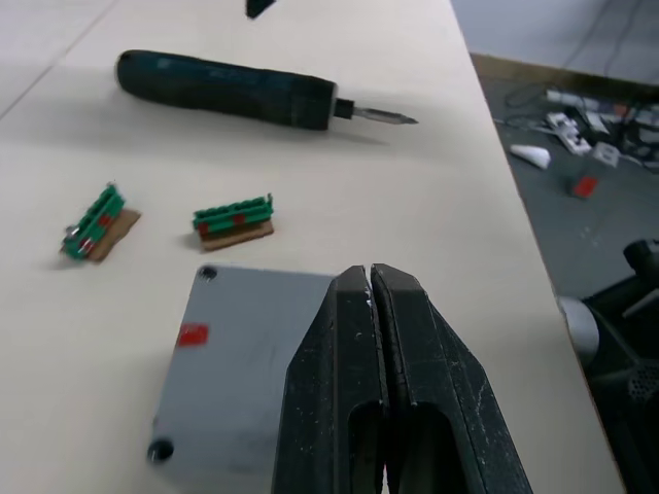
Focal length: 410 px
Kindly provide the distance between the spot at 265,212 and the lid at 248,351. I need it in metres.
about 0.110 m
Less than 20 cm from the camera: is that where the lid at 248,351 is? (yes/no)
yes
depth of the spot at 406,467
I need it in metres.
about 0.062 m
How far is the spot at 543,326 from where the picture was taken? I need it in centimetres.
about 23.6 cm
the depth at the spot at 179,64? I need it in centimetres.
about 30.9 cm
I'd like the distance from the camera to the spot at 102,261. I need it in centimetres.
about 23.1 cm
